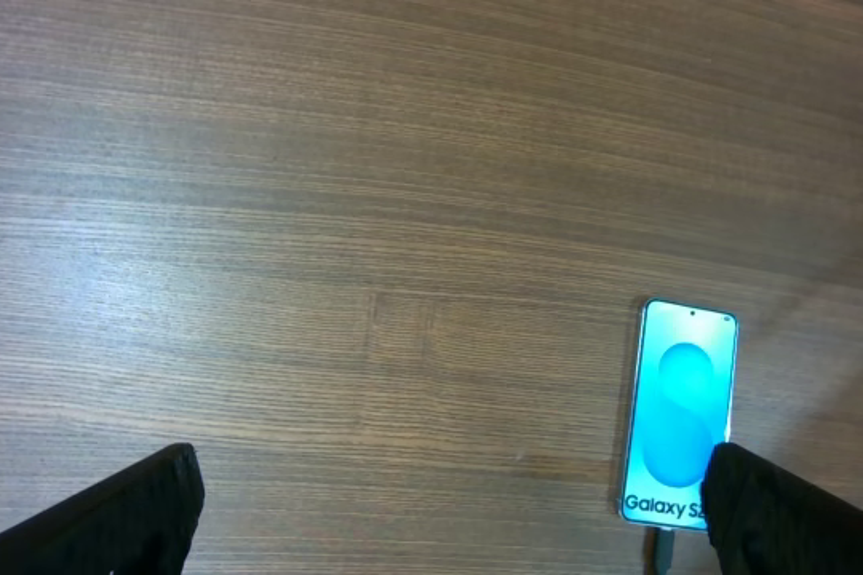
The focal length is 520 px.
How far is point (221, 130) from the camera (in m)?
0.324
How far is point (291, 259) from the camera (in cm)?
32.1
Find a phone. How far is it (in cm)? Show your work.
Pixel: (688, 334)
Edges: (667, 528), (692, 307)
Size in the image = √((692 − 667)² + (528 − 307)²) = 222 px
Physical size ≈ 14.6 cm
Depth = focal length × physical size / size in the image = 520 × 14.6 / 222 = 34.2 cm
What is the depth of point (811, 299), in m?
0.378
